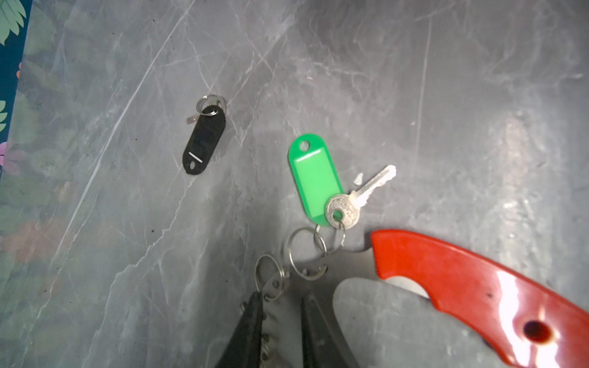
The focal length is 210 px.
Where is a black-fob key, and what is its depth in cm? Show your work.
Position in the image: (204, 140)
Edge pixels: (195, 174), (216, 95)
Size in pixels = √((216 − 195)² + (174 − 95)²) = 82 px
True size ≈ 5.5 cm
Distance = focal length × true size / size in pixels = 210 × 5.5 / 82 = 14.1 cm
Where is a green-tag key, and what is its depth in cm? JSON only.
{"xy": [313, 178], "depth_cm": 11.1}
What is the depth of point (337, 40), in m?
0.117
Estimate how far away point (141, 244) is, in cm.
16.3
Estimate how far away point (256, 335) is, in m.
0.071
